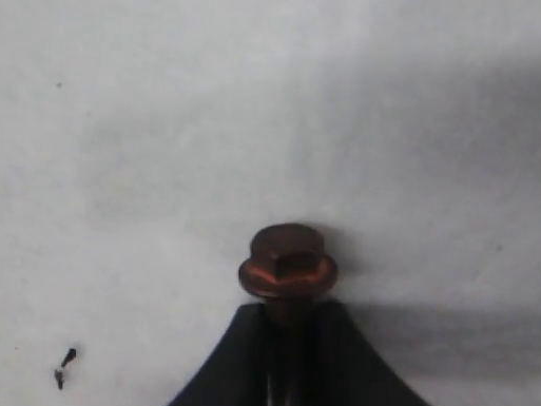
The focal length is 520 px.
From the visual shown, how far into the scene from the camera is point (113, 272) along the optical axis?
12.8 cm

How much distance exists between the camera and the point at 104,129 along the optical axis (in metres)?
0.12

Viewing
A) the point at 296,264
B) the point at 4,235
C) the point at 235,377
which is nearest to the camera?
the point at 235,377

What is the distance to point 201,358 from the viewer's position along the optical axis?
0.426ft

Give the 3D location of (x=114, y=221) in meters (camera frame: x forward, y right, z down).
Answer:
(0.125, -0.037, 0.004)

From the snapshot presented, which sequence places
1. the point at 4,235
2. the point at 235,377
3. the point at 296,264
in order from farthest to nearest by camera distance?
the point at 4,235
the point at 296,264
the point at 235,377

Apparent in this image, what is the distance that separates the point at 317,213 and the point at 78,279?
2.45 inches

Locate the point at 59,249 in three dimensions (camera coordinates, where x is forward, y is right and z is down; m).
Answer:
(0.130, -0.051, 0.011)

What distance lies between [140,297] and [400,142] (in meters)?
0.07

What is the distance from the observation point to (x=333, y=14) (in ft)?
0.34

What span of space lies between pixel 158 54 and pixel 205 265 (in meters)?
0.05

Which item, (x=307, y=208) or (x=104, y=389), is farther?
(x=104, y=389)

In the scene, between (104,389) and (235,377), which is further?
(104,389)

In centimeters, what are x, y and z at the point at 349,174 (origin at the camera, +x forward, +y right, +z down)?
(11.1, 1.7, -0.6)

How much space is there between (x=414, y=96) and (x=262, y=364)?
0.200 ft

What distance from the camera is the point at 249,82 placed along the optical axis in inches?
4.33

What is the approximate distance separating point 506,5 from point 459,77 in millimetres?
16

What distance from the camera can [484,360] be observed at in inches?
4.58

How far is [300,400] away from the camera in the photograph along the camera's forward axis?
116mm

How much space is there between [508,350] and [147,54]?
103 mm

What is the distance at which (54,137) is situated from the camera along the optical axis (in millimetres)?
122

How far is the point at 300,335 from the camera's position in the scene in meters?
0.11

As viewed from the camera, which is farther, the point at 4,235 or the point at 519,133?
the point at 4,235
